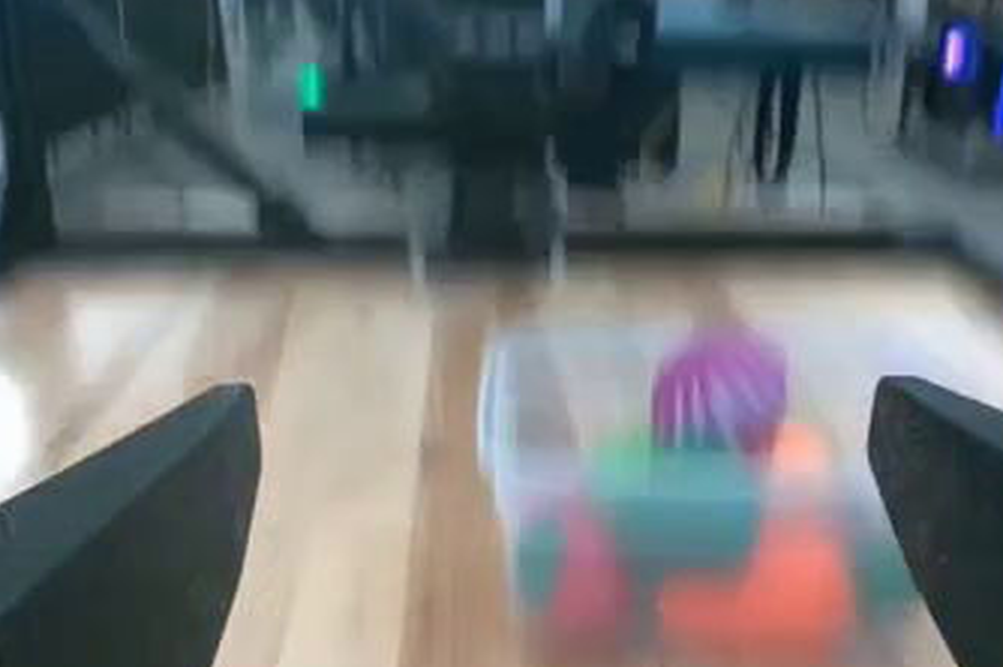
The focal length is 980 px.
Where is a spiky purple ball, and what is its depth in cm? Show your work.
Position in the image: (722, 392)
Opposite edges: (654, 380), (789, 389)
Apparent span = √((789 − 654)² + (389 − 380)²) = 135 px
True span ≈ 5.1 cm
Depth = focal length × true span ÷ apparent span = 980 × 5.1 ÷ 135 = 37.0 cm
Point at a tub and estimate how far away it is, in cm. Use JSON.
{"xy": [698, 500], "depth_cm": 31.9}
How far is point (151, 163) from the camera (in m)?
0.796
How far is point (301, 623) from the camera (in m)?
0.371
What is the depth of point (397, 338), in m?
0.631
